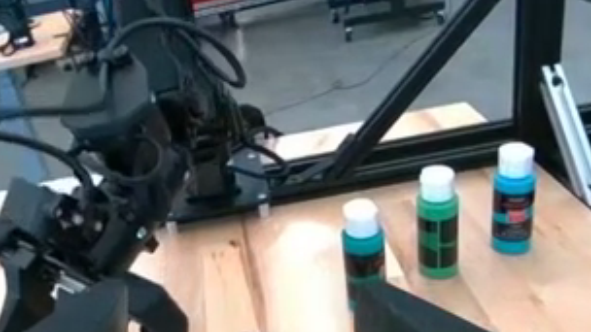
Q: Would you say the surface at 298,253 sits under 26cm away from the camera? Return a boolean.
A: False
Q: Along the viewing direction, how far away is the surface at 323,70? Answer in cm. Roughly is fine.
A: Approximately 360cm.
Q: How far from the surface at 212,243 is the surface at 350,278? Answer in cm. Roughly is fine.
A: Approximately 19cm.
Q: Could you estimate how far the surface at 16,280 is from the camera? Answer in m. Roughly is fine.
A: Approximately 0.42m.
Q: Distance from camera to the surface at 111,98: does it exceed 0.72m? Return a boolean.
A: False
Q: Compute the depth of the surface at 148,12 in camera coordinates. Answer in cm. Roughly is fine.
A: Approximately 50cm.
